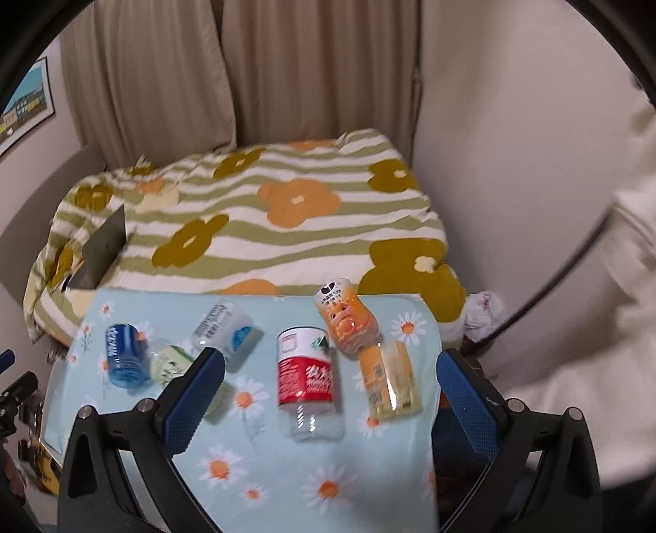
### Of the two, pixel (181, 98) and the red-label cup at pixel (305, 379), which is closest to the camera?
The red-label cup at pixel (305, 379) is closest.

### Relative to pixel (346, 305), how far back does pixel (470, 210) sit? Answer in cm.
Pixel (470, 210) sits 45.4 cm further back.

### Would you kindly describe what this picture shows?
A gripper with dark jaws is held over a table with a light blue daisy-patterned cover and several bottles and containers, with a bed and curtains behind it.

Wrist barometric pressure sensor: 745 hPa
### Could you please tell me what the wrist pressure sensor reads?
745 hPa

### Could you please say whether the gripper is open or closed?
It is open.

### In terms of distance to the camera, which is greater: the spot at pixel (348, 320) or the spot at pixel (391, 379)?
It would be the spot at pixel (348, 320).

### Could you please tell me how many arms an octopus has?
Eight arms

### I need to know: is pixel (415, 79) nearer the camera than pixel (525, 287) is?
Nope

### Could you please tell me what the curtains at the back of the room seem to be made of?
They seem to be made of fabric.

